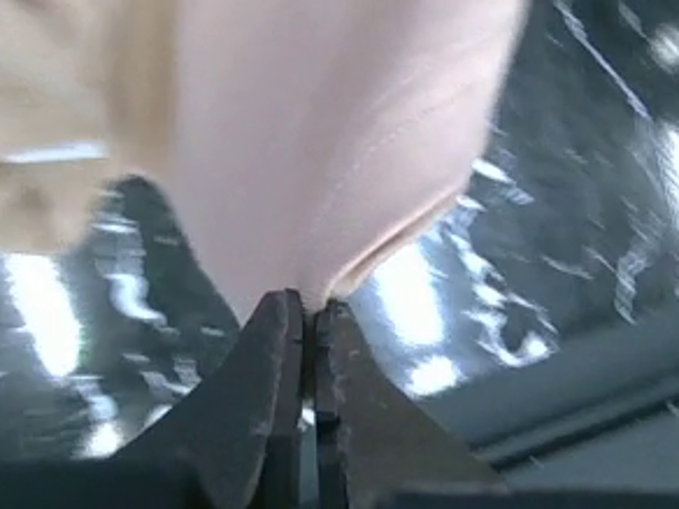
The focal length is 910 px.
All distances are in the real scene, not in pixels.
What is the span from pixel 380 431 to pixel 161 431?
0.071ft

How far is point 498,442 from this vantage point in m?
0.372

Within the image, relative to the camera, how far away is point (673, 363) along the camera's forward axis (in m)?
0.377

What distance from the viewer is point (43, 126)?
0.933 feet

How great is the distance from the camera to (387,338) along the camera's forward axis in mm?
353

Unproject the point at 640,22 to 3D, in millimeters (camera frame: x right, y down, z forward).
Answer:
(115, -89, 344)

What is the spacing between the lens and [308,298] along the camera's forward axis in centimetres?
14.3

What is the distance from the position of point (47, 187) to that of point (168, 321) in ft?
0.226

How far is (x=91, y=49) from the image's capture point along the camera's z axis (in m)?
0.273

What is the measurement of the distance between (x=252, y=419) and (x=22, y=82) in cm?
21.7

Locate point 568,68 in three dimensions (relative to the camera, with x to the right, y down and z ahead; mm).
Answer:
(87, -71, 343)

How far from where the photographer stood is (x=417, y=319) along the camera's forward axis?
35.4cm

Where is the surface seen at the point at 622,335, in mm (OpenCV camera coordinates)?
(114, 33, 371)

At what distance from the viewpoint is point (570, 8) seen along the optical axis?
0.339m

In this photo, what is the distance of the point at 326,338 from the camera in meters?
0.122
